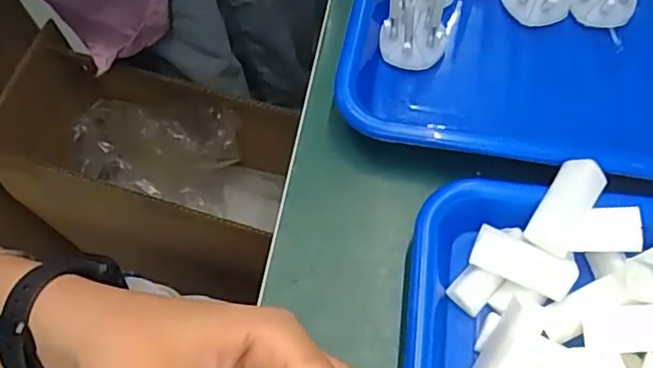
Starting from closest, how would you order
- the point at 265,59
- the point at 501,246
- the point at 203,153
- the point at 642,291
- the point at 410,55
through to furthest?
the point at 642,291, the point at 501,246, the point at 410,55, the point at 203,153, the point at 265,59

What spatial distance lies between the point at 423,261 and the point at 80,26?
0.557m

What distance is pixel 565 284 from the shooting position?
271 mm

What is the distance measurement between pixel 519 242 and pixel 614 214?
0.047m

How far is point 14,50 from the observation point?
760 mm

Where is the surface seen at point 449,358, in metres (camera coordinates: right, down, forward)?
(0.058, 0.082, 0.279)

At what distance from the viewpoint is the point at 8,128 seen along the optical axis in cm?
75.8

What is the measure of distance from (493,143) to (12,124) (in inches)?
26.52

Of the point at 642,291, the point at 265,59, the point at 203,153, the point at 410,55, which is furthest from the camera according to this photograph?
the point at 265,59

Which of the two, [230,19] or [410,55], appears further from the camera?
[230,19]

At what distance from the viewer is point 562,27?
1.161 feet

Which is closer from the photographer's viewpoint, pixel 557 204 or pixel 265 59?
pixel 557 204

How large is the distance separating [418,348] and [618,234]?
0.107m

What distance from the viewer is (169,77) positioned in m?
0.684

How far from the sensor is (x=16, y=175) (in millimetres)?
686

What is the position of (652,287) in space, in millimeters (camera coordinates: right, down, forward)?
(138, 44, 251)

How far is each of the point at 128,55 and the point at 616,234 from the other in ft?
1.824

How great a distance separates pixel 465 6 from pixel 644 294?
20.1 centimetres

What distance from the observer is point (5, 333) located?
0.245 meters

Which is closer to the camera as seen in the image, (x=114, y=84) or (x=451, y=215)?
(x=451, y=215)

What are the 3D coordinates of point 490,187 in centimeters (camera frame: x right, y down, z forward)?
(8.1, 0.2, 29.2)

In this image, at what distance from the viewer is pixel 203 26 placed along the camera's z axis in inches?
26.08

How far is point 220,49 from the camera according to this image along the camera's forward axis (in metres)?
0.689
